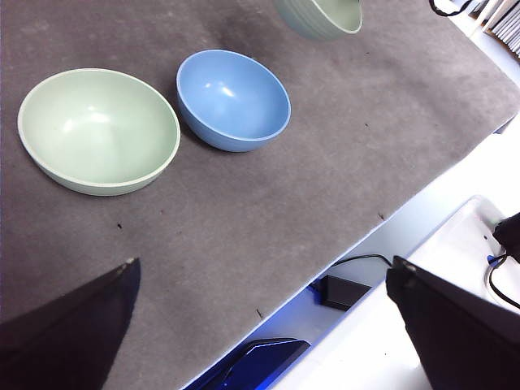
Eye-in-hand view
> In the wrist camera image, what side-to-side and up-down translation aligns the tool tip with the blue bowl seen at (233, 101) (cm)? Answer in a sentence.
The in-plane displacement between the gripper axis and the blue bowl seen at (233, 101) amounts to 4.2 centimetres to the left and 1.8 centimetres up.
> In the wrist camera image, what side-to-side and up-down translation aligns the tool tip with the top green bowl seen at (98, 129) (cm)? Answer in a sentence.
The in-plane displacement between the gripper axis and the top green bowl seen at (98, 129) amounts to 17.6 centimetres to the left and 0.0 centimetres up.
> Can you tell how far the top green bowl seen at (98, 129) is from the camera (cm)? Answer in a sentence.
The depth of the top green bowl seen at (98, 129) is 39.1 centimetres.
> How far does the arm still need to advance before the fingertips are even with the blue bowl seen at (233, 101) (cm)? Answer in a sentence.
Ignoring sideways offset, the blue bowl seen at (233, 101) is ahead of the fingertips along the gripper's axis by 38.0 centimetres.
